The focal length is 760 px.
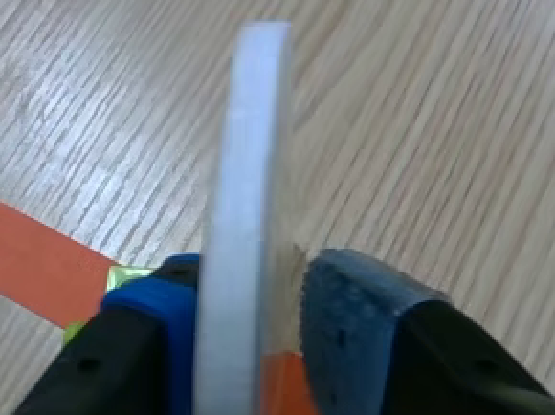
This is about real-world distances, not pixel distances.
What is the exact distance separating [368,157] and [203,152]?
0.039 m

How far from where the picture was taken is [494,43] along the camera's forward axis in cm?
19.1

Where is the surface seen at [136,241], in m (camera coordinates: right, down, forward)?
(-0.033, 0.008, 0.177)

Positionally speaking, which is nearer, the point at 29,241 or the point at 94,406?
the point at 94,406

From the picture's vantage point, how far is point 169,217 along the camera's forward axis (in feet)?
0.586

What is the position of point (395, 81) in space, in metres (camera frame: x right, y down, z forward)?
(0.028, -0.030, 0.188)

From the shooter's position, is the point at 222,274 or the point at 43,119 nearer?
the point at 222,274

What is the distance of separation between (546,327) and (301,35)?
0.299ft

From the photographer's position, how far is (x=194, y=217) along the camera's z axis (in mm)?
178

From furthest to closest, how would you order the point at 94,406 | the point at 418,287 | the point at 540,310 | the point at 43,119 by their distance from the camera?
the point at 43,119, the point at 540,310, the point at 418,287, the point at 94,406

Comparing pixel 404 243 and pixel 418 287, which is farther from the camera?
pixel 404 243

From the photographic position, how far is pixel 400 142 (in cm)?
18.2

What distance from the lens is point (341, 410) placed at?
116 millimetres

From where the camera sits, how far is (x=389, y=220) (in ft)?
0.575

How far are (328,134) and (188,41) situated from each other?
0.148 feet

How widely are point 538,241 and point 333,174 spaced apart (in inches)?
1.88

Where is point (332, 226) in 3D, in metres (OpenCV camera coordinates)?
(0.012, 0.005, 0.176)

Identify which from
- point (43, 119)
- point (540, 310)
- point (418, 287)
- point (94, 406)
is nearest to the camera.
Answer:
point (94, 406)

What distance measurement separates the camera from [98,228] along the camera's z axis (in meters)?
0.178

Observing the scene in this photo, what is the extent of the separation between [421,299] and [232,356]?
0.028 m

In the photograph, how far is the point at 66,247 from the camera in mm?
177

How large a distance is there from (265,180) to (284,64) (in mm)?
19

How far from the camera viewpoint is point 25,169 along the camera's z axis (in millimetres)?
185
